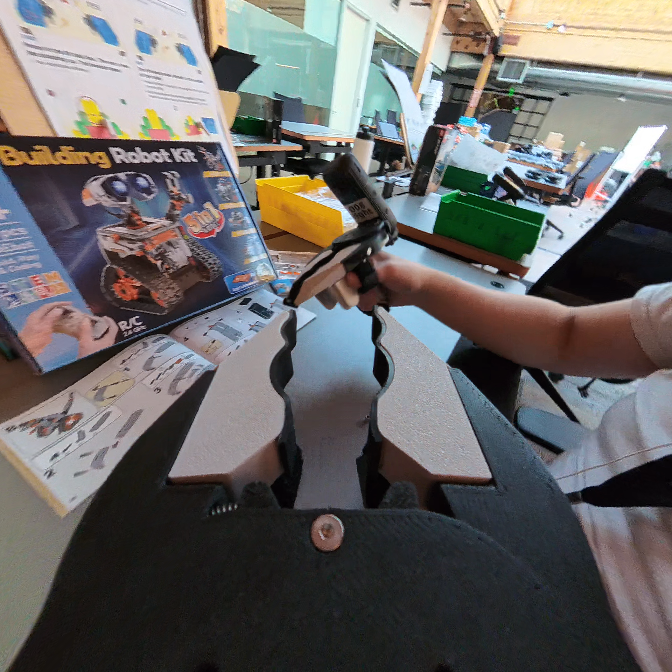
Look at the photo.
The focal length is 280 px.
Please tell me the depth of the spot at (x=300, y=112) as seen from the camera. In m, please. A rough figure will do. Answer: It's 3.0 m away.
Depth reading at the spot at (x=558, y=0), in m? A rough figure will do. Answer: The camera is 4.9 m from the spot at (x=558, y=0).
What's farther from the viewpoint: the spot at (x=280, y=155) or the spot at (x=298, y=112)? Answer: It's the spot at (x=298, y=112).
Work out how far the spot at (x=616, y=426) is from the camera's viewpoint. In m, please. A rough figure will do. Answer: Maybe 0.3 m.
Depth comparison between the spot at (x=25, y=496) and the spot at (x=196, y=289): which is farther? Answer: Farther: the spot at (x=196, y=289)
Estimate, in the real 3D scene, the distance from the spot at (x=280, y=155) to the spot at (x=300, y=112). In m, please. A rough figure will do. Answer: roughly 1.4 m
